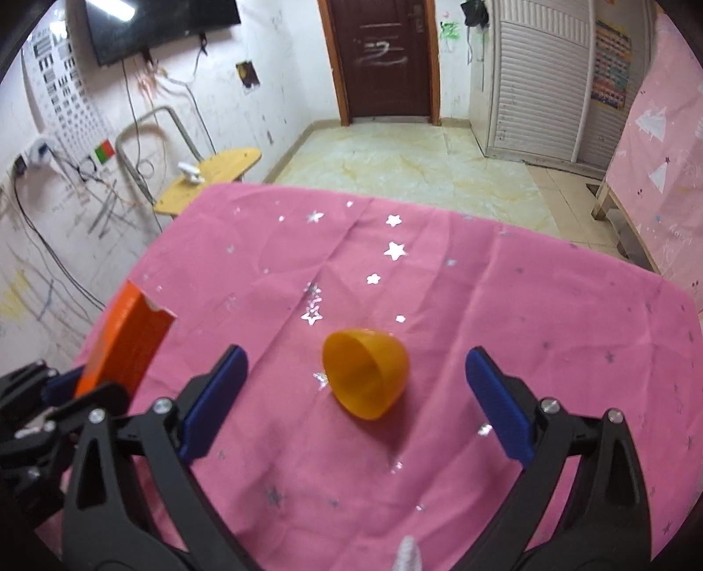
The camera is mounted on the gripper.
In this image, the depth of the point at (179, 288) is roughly 7.5 inches.
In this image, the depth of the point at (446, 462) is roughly 3.9 inches.
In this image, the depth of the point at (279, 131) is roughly 69.1 inches.
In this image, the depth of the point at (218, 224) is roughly 9.2 inches.
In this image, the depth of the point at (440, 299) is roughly 6.1 inches.
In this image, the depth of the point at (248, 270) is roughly 7.5 inches.
